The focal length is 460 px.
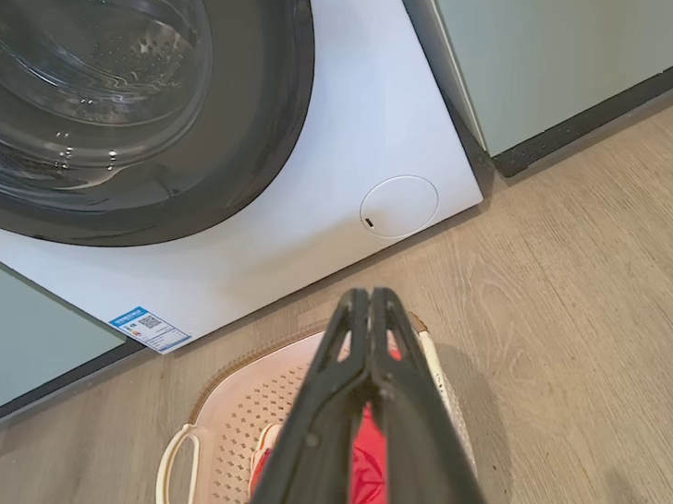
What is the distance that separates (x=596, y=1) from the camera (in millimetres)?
481

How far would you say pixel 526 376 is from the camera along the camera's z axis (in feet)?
1.678

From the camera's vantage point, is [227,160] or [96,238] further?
[96,238]

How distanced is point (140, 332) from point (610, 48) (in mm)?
797

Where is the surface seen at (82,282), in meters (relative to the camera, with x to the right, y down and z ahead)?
(-0.360, 0.042, 0.669)

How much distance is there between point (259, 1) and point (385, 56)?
0.489 feet

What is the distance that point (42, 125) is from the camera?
0.517 meters

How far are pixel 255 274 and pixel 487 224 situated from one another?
0.354 metres

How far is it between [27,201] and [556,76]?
652mm

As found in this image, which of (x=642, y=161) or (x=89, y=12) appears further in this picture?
(x=642, y=161)

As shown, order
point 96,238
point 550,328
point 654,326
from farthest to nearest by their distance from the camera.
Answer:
point 96,238 > point 550,328 > point 654,326

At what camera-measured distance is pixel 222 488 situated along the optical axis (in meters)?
0.519

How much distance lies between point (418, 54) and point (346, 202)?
0.706 ft

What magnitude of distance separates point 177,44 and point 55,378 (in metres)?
0.689

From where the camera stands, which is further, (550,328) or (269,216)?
(269,216)

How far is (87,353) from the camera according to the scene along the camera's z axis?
813 mm

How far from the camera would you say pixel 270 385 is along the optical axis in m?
0.561

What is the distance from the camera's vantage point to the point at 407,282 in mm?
677

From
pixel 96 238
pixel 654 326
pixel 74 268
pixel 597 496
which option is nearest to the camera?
pixel 597 496

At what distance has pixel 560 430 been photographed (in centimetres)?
46.4

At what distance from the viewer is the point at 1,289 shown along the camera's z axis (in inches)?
26.55

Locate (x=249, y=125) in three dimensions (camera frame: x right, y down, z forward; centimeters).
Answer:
(-9.4, -13.7, 49.0)

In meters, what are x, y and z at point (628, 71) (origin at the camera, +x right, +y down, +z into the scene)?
(0.374, -0.232, 0.549)
